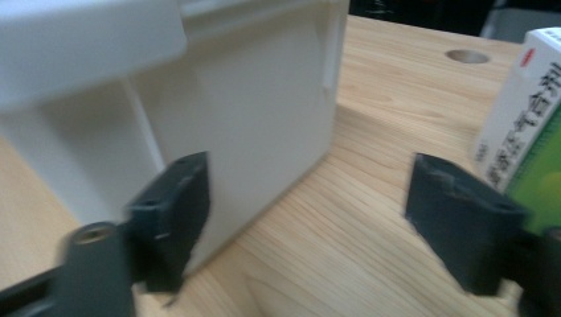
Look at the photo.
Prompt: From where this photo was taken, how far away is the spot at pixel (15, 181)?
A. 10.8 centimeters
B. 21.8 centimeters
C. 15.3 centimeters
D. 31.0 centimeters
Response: B

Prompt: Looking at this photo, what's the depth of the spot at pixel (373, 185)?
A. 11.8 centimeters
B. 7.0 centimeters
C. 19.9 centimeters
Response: C

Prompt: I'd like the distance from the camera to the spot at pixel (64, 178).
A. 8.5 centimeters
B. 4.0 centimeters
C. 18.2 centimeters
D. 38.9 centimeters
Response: A

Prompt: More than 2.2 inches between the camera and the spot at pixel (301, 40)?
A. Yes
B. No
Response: A

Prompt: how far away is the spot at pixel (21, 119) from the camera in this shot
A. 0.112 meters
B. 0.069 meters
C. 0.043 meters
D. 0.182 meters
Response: B

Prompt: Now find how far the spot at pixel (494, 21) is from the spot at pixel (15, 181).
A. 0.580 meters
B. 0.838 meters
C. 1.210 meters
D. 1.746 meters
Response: D

